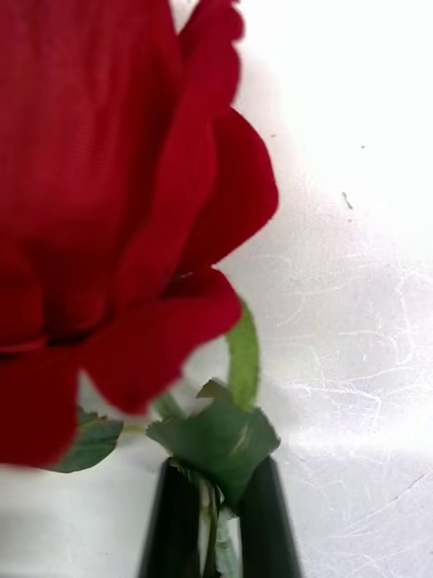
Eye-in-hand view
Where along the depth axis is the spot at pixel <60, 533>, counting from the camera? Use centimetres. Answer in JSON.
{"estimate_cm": 11.4}

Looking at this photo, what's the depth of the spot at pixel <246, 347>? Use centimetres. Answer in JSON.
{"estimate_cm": 9.5}

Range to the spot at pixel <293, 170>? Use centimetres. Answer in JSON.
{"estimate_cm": 8.3}

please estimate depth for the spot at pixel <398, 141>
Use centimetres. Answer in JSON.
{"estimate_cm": 8.2}

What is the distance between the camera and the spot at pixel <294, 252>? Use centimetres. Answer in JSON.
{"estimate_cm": 8.9}

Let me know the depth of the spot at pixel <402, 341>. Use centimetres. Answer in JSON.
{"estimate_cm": 9.8}

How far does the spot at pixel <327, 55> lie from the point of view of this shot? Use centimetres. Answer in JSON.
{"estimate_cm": 7.6}

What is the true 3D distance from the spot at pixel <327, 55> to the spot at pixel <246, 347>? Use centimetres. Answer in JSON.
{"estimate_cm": 7.1}

